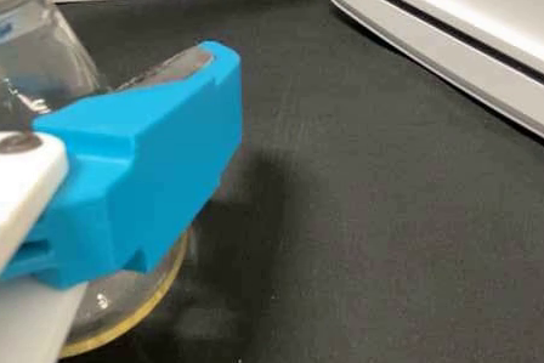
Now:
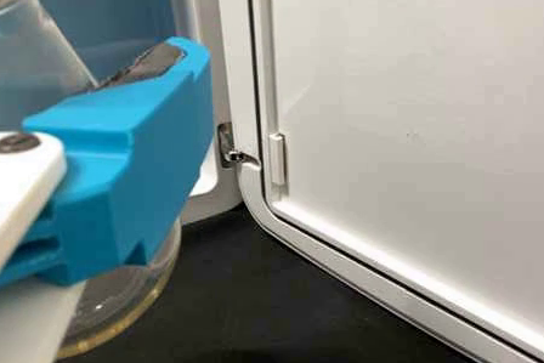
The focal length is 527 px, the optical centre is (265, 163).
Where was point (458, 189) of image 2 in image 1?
out of view
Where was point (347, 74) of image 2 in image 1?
out of view
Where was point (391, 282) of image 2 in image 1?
[507, 65]
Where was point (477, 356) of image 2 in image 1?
out of view
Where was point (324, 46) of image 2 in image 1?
out of view
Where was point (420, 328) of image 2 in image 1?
[528, 127]
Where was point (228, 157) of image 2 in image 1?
out of view
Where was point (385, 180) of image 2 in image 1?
out of view
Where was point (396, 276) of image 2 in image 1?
[519, 56]
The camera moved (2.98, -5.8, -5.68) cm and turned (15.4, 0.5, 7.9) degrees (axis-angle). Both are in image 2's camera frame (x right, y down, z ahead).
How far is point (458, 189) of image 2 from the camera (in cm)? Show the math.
Match in image 1: out of view, so can't triangulate
Depth by eye ≈ 23.8 cm
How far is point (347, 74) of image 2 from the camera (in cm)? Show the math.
Match in image 1: out of view, so can't triangulate
Depth by eye ≈ 26.3 cm
